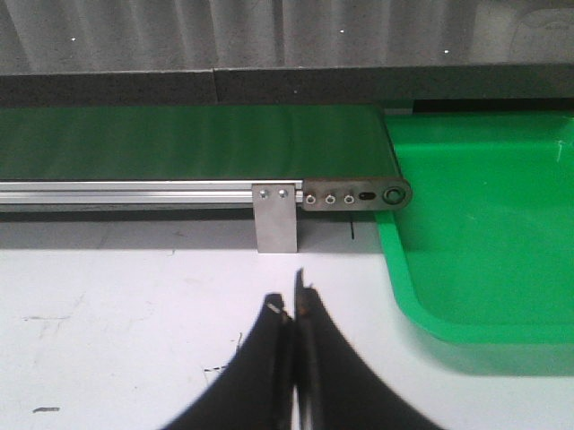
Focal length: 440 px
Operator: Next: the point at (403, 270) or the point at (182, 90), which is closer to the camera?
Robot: the point at (403, 270)
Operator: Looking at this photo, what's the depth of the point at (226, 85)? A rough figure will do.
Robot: 496 mm
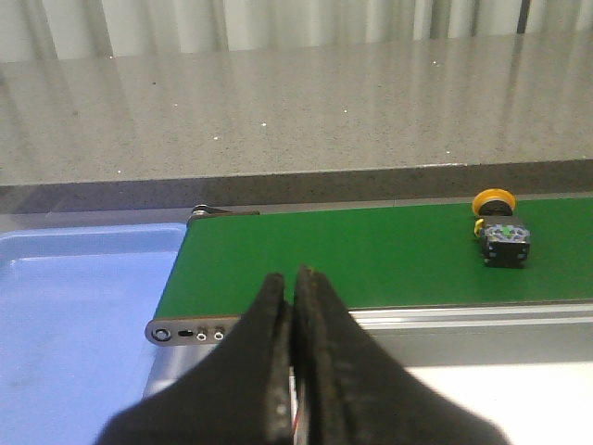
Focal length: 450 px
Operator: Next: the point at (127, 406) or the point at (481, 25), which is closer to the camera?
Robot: the point at (127, 406)
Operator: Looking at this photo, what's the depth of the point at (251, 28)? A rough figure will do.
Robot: 1059 mm
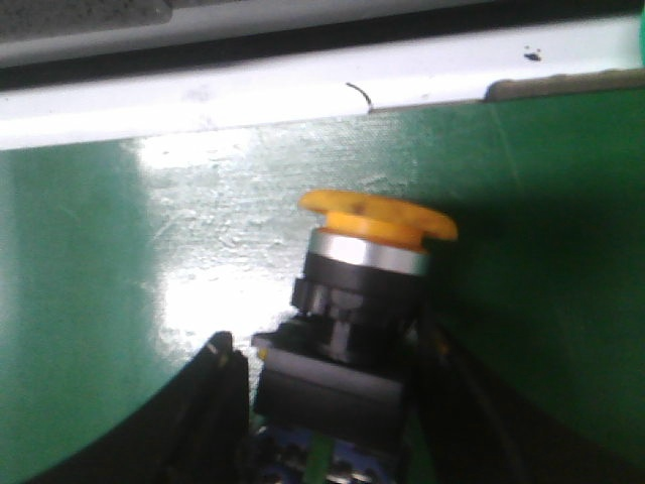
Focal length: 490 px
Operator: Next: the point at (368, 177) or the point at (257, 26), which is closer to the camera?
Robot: the point at (368, 177)
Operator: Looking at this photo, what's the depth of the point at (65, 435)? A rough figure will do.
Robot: 153 mm
